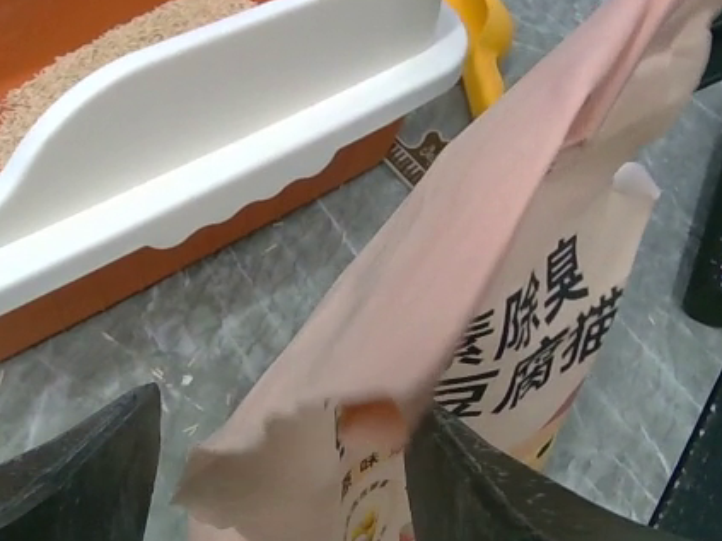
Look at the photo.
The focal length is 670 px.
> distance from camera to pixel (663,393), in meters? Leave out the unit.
0.423
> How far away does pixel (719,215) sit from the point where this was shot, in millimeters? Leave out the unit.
492
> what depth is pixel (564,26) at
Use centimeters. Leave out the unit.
64.7
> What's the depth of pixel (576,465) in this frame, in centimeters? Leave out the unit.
38.5
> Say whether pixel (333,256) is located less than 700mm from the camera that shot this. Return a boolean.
True
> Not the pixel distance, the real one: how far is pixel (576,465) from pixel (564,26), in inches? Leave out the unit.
16.9
